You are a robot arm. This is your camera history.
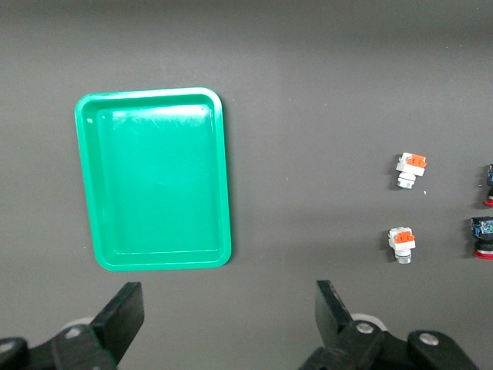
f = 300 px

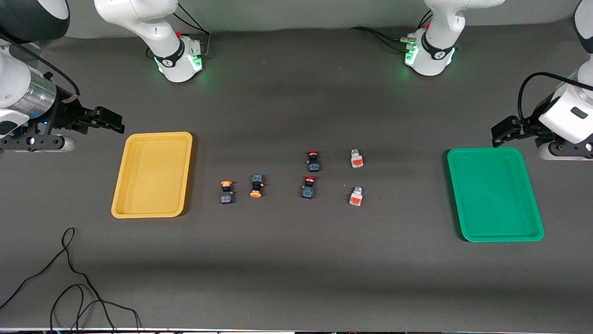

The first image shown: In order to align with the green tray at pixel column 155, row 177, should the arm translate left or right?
left

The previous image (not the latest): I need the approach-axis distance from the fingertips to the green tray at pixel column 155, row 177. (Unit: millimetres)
411

